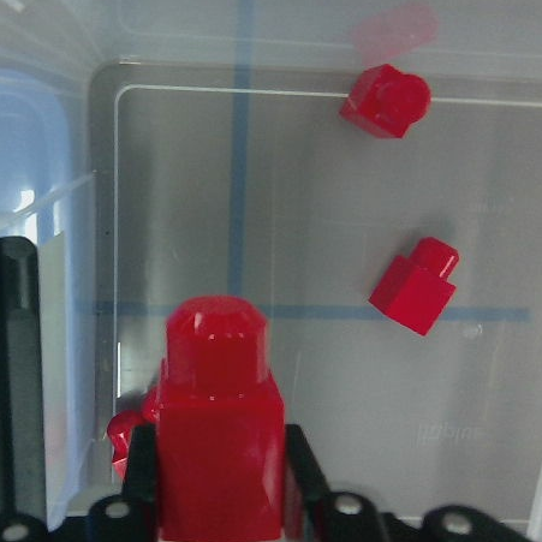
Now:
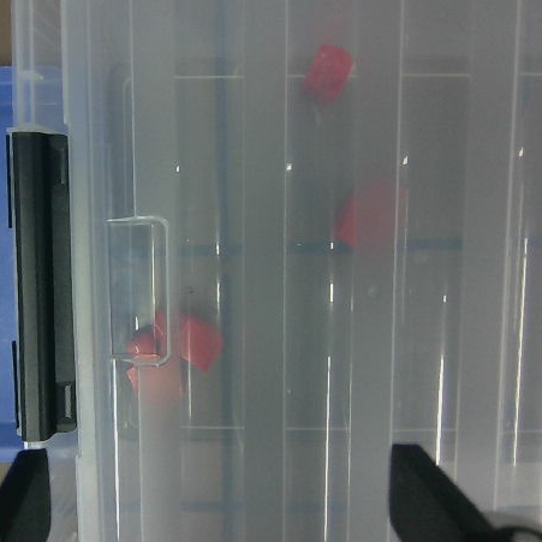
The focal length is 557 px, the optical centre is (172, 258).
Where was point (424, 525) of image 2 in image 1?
on the gripper
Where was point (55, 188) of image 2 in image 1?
[11, 315]
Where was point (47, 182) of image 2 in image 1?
out of view
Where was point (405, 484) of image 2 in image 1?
on the gripper
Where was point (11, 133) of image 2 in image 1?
out of view
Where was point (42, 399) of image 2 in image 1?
out of view
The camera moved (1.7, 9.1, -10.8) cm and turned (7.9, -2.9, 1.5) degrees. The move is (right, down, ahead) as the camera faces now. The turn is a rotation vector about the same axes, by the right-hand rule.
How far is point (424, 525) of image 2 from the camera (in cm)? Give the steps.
Match in image 1: it moves with the camera, so can't triangulate
Estimated depth ≈ 12.5 cm
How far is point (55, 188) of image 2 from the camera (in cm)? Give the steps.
Match in image 1: (11, 315)
Lens distortion: small
Corrected for the turn = (11, 315) rotated by (-7.9, 2.9, -1.5) degrees = (40, 397)
Shift in y = 397 - 188 = 209 px
Pixels from centre = 397 - 258 = 139 px
Depth = (focal length * move down - pixels from centre * move ahead) / shift = (557 * 9.1 - 139 * (-10.8)) / 209 = (5068.7 - (-1501.2)) / 209 = 6569.9 / 209 = 31.4 cm
